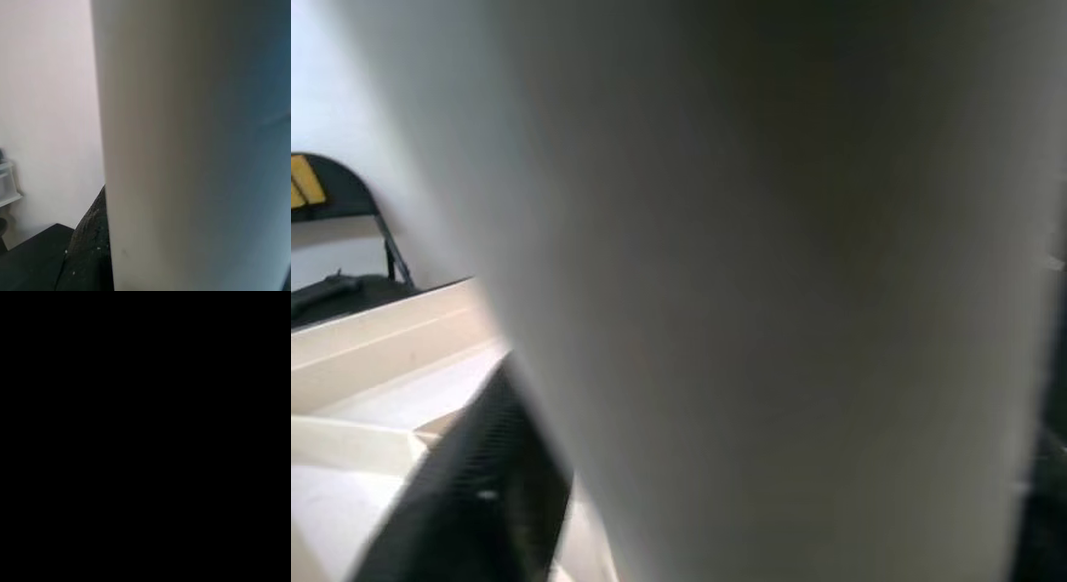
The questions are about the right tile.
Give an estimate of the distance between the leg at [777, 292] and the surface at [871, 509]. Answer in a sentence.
The distance separating the leg at [777, 292] and the surface at [871, 509] is roughly 2.7cm.

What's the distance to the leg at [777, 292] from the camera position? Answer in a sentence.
By my estimate, the leg at [777, 292] is 4.6cm from the camera.

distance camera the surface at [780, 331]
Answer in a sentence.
The surface at [780, 331] is at a depth of 4.7cm.

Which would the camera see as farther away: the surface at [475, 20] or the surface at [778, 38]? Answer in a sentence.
Between the surface at [475, 20] and the surface at [778, 38], the more distant from the lens is the surface at [475, 20].

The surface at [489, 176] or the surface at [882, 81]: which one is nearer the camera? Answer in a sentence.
In the depth comparison of the surface at [489, 176] and the surface at [882, 81], the closer one is the surface at [882, 81].

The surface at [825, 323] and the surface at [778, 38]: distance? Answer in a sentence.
The estimated distance from the surface at [778, 38] to the surface at [825, 323] is 2.5cm.

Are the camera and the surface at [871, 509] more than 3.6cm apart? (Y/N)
Y

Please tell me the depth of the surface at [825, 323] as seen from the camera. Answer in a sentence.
The camera is separated from the surface at [825, 323] by 4.7cm.

